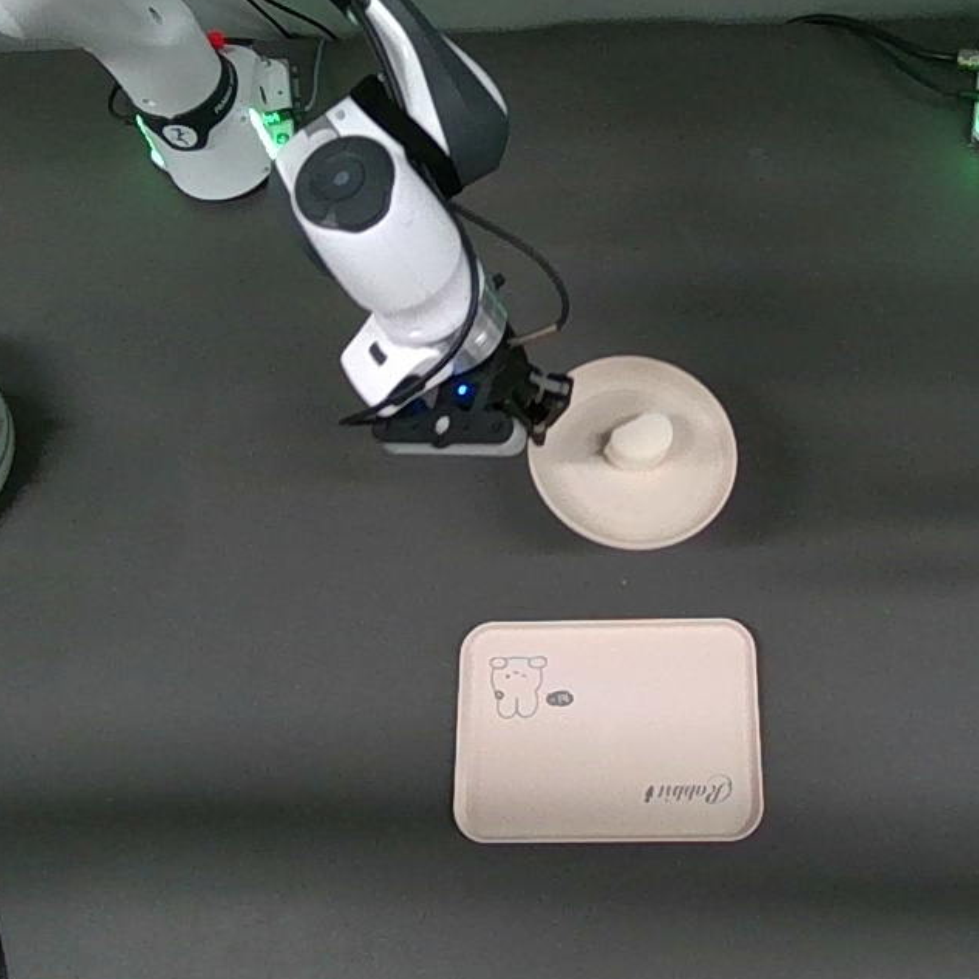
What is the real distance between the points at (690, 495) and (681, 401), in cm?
10.0
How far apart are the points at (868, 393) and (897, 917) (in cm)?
54.4
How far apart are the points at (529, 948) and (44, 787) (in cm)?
52.0
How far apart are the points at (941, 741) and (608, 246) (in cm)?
66.7
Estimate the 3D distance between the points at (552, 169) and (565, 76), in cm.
14.6
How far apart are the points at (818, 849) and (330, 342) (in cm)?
77.5
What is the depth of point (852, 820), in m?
0.982
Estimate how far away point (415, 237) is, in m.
0.648
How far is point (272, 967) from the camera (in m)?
0.958
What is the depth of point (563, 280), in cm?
120.5
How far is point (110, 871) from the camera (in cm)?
99.2
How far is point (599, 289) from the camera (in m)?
1.198
